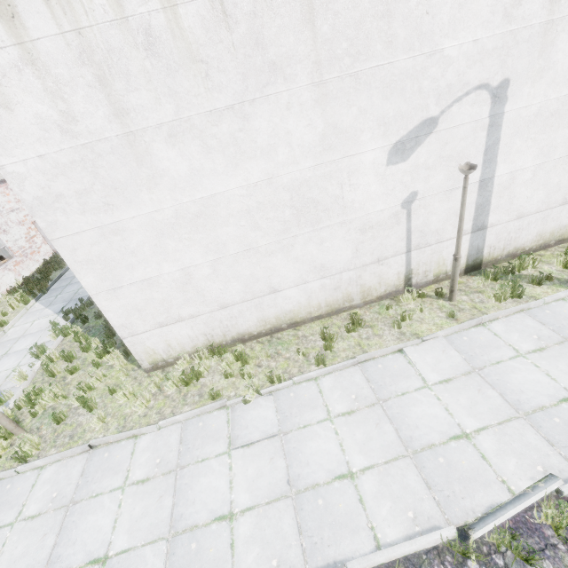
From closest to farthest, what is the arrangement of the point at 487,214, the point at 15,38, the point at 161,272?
1. the point at 15,38
2. the point at 161,272
3. the point at 487,214

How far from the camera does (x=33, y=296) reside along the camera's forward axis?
13562 mm

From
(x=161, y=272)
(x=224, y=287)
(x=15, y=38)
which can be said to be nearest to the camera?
(x=15, y=38)

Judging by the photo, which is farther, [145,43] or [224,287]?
[224,287]

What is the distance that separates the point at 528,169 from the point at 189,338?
30.4ft

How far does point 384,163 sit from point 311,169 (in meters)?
1.62

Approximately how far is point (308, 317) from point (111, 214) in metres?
5.10

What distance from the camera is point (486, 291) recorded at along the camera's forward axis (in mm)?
7305

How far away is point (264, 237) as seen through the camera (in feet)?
20.7

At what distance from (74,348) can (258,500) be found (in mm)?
8210

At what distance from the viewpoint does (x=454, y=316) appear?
6750mm

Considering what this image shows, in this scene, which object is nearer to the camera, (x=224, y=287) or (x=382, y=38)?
(x=382, y=38)

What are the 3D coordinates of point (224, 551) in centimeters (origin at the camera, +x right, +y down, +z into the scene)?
(-87, 388, 412)

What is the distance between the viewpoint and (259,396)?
6.18m

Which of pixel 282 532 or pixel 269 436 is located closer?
pixel 282 532

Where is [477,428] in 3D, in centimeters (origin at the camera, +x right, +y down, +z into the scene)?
(322, 240, 472)

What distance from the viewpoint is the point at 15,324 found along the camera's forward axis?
11812mm

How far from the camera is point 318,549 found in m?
3.91

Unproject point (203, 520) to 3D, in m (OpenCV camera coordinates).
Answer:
(-1.27, 3.74, 4.50)

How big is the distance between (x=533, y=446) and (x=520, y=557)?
61.4 inches

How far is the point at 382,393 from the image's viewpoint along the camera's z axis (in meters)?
5.61

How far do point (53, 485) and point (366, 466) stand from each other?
19.6ft

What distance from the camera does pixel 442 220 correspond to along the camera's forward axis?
23.0ft
